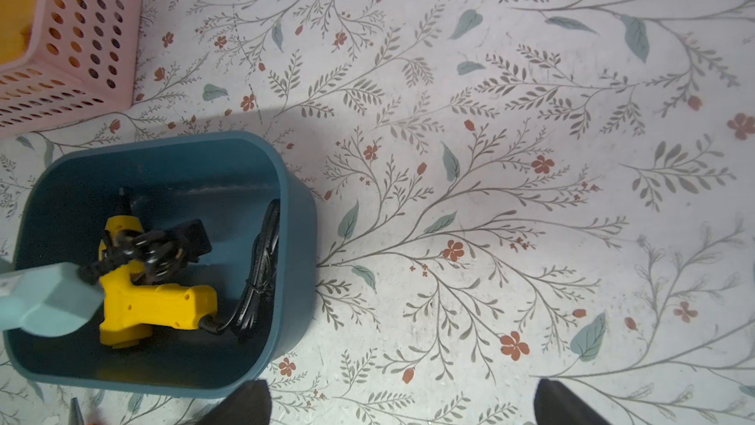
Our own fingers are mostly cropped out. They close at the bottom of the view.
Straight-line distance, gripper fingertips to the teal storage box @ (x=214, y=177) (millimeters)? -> 269 millimeters
